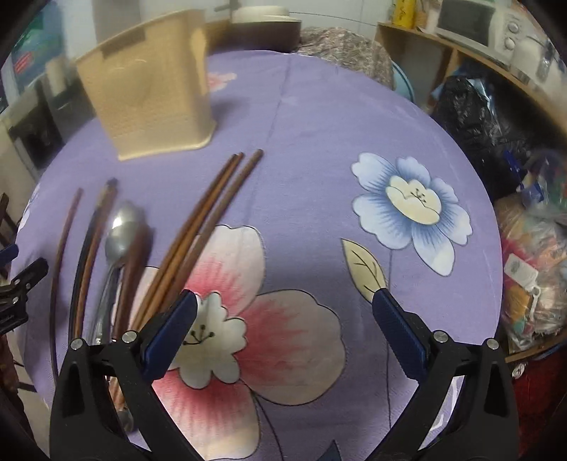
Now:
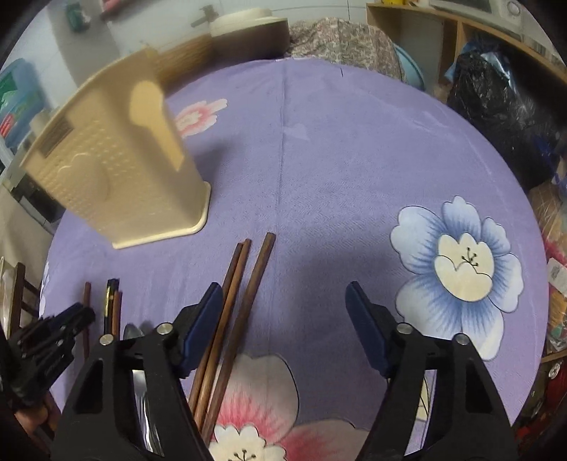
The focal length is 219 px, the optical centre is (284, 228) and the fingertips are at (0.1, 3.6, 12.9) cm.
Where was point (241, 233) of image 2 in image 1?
[236, 151]
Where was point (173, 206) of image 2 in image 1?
[191, 119]
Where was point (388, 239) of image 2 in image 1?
[349, 167]
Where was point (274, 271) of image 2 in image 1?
[258, 174]
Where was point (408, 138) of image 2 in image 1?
[378, 118]
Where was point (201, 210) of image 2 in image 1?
[207, 134]
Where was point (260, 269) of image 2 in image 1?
[247, 171]
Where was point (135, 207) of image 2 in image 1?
[159, 116]
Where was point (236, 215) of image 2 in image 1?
[233, 142]
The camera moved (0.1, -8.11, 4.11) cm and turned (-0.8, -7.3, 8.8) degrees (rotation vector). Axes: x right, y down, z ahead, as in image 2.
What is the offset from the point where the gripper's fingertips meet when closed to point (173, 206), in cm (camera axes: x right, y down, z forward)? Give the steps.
In image 1: (191, 119)
Lens distortion: too large to triangulate
Depth by eye: about 15.7 cm
Right of the camera: about -8.8 cm
Down from the camera: about -1.8 cm
Offset = (right, down, depth) - fingertips = (-8.8, -1.8, 15.7) - (0.1, 3.6, 12.9) = (-8.9, -5.4, 2.8) cm
Between the fingers? no
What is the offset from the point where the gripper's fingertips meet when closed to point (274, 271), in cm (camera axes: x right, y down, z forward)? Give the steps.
In image 1: (258, 174)
Lens distortion: small
Without the rotation = (258, 174) rotated by (0.8, 7.3, -8.8) degrees = (278, 174)
Shift in y = 174 - 271 = -97 px
Pixels from centre = 174 - 228 = -54 px
Depth = (focal length * move down - pixels from centre * move ahead) / shift = (219 * (-8.11) - (-54) * 4.11) / (-97) = (-1776.09 - (-221.94)) / (-97) = -1554.15 / (-97) = 16.0 cm
Right of the camera = (x - centre x) * depth / focal length = (274 - 284) * 16.0 / 219 = -0.7 cm
Down from the camera = (y - centre y) * depth / focal length = (271 - 228) * 16.0 / 219 = 3.1 cm
Offset = (right, down, depth) - fingertips = (-0.7, 3.1, 16.0) - (0.1, 3.6, 12.9) = (-0.8, -0.5, 3.1) cm
Between the fingers? no
